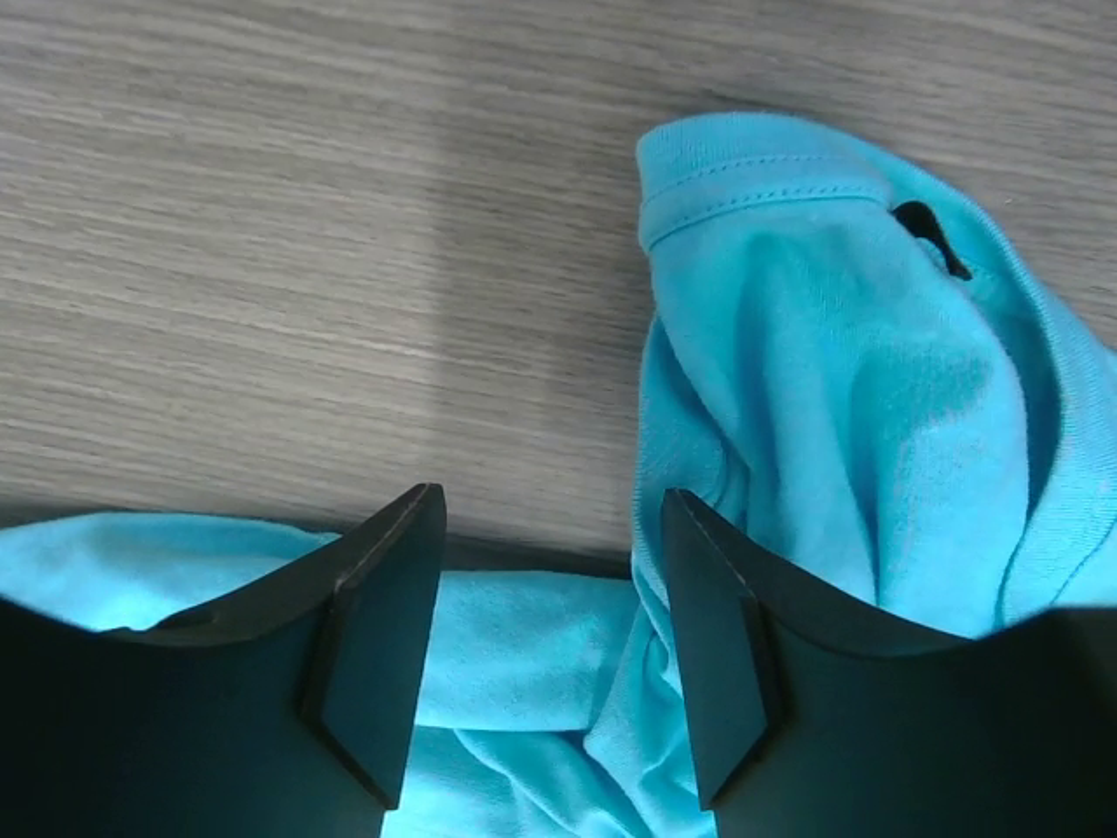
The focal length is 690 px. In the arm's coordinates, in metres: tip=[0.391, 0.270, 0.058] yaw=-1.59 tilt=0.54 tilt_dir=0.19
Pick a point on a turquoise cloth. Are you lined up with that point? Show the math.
Turquoise cloth: pixel (901, 423)
Spot straight below the gripper: (570, 434)
Offset right in the image ≈ 0.072 m
Offset up in the image ≈ 0.020 m
Image right, in the arm's axes = (cos(yaw), sin(yaw)) = (cos(-1.59), sin(-1.59)) = (-0.019, -1.000)
Image up, in the arm's axes = (-sin(yaw), cos(yaw)) = (1.000, -0.019)
Move = offset right × image right + offset up × image up = 0.072 × (-0.019, -1.000) + 0.020 × (1.000, -0.019) = (0.019, -0.072) m
New position = tip + move = (0.391, 0.270) + (0.019, -0.072) = (0.410, 0.198) m
Distance to move = √(0.019² + (-0.072)²) = 0.074 m
Lined up (within 0.02 m)? 0.074 ≥ 0.02, so no
